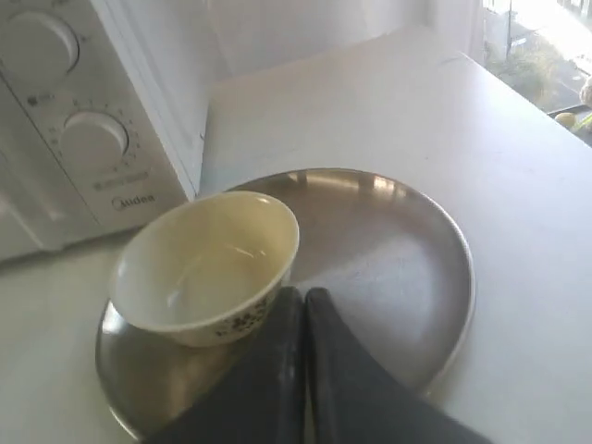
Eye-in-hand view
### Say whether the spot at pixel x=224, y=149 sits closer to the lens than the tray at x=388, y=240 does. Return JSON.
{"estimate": false}

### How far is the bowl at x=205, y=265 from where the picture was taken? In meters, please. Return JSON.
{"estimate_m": 0.379}

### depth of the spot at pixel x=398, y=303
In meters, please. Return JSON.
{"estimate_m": 0.314}

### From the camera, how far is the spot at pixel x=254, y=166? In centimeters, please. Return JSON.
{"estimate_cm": 51.6}

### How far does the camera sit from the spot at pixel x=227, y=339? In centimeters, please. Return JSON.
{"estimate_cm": 29.5}

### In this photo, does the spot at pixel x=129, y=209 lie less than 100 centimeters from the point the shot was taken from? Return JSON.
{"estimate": true}

